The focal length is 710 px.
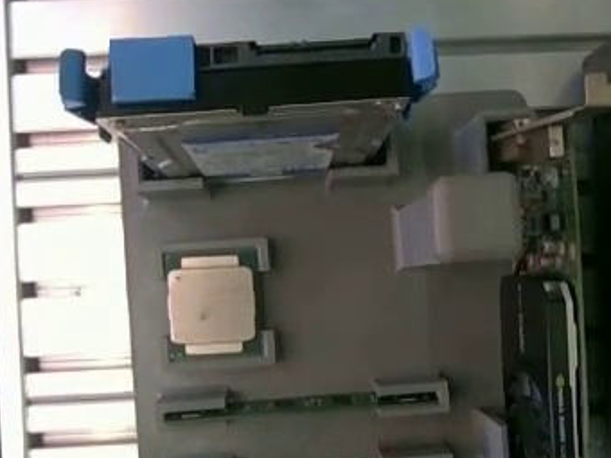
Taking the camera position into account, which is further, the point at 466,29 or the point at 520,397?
the point at 466,29

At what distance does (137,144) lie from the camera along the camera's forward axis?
0.260 metres

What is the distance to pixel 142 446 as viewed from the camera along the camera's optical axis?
36.5 centimetres

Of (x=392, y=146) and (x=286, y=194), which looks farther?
(x=286, y=194)

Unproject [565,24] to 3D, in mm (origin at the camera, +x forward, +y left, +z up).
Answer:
(391, -143, 113)

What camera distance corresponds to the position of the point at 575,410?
0.976 feet

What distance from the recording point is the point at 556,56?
389 mm

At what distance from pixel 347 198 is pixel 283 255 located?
0.045m

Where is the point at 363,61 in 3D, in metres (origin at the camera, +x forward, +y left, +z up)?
(0.228, -0.019, 0.053)

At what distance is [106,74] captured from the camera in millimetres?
240

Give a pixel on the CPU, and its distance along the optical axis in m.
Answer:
(212, 308), 0.355 m

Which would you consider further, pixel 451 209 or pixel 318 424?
pixel 318 424

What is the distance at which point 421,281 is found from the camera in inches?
14.60

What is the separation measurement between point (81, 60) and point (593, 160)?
10.63 inches

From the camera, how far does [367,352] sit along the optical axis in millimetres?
367

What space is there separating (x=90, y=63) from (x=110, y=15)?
0.093 feet

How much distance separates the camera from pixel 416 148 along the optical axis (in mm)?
376

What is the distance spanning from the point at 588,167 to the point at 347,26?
0.494 feet
